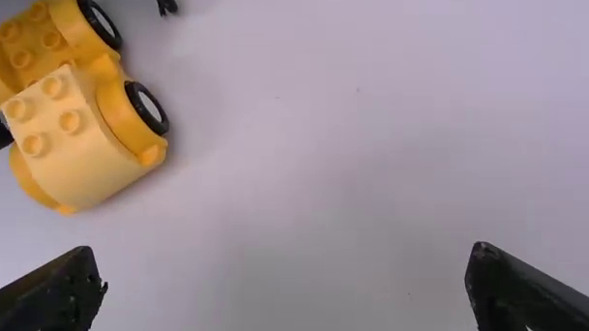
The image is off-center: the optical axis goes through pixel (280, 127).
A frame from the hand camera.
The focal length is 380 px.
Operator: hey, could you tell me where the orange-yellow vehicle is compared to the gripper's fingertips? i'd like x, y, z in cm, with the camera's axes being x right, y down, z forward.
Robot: [-7.3, -3.4, 4.7]
